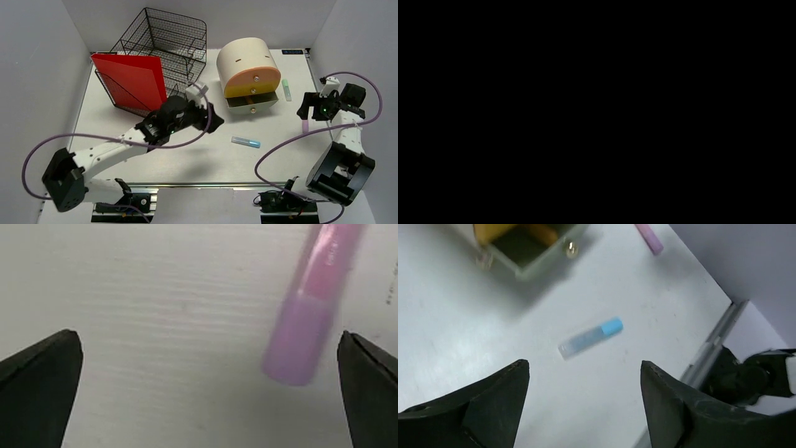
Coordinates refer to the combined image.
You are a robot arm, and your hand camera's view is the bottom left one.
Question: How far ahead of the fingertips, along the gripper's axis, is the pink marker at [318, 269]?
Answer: 7.7 cm in the pointing direction.

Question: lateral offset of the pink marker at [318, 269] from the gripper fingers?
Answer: It comes to 5.0 cm right.

